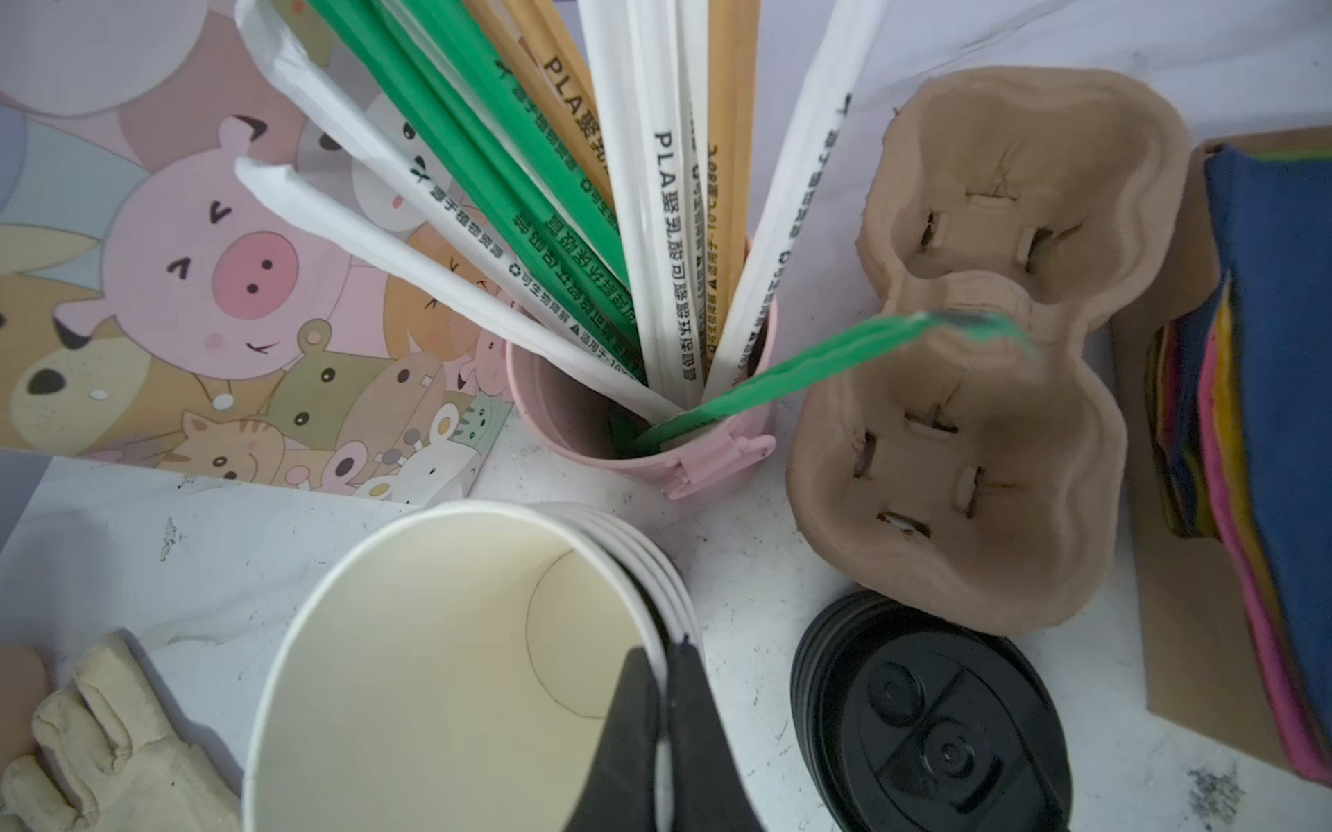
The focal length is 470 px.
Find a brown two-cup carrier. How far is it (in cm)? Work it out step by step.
Pixel: (987, 346)
Edges: (931, 613), (1035, 66)
Size in the image = √((1035 - 931)² + (613 - 66)²) = 557 px
Actual size ≈ 21.9 cm
Depth = focal length × actual size / size in the image = 470 × 21.9 / 557 = 18.5 cm
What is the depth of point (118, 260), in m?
0.12
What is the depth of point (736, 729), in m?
0.22
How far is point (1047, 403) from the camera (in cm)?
18.4
